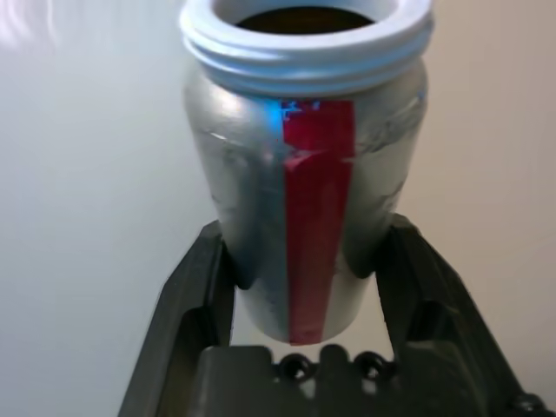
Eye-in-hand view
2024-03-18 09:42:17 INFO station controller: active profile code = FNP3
What's the depth to the point at (216, 116)? Report lengths in cm.
Answer:
6.6
Depth estimate for the bottle at (309, 174), please. Report lengths in cm.
Answer:
6.7
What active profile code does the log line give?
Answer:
The active profile code is FNP3.
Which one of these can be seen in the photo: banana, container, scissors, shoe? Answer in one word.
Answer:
Container
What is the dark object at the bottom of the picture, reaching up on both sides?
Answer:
It is a black gripper with two jaws.
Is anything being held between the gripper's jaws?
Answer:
Yes, the jaws are holding something.
